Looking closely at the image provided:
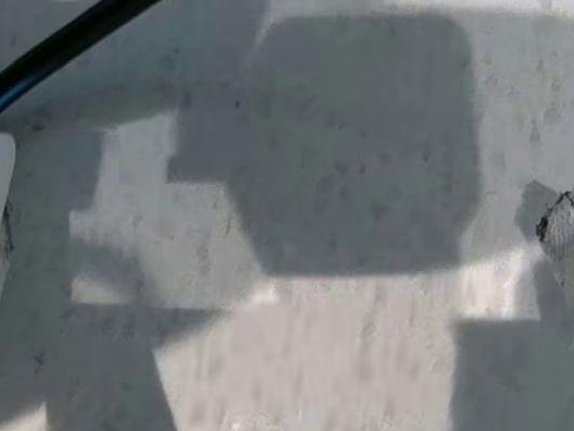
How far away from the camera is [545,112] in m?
0.154

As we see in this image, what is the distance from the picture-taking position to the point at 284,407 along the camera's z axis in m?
0.134

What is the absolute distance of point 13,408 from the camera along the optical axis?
0.136 meters

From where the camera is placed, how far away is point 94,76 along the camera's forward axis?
0.165 m

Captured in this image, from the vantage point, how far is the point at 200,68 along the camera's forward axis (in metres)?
0.164

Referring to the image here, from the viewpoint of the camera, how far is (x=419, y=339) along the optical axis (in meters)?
0.138

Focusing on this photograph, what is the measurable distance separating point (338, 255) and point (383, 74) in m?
0.044

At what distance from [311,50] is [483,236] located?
5.7 cm

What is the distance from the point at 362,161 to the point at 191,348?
5.4 centimetres

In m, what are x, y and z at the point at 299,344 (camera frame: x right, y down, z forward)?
(0.002, 0.026, 0.139)

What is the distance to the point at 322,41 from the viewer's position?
6.49 inches

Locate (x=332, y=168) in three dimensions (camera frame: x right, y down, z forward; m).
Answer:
(0.009, -0.010, 0.153)

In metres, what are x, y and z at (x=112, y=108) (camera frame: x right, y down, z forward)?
(-0.041, -0.025, 0.161)

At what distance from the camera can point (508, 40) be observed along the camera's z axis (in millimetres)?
162

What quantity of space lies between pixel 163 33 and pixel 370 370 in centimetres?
9.2

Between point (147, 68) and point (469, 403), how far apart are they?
10.2 centimetres

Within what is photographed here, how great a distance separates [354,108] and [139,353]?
71 millimetres

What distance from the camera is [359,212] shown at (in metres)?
0.149
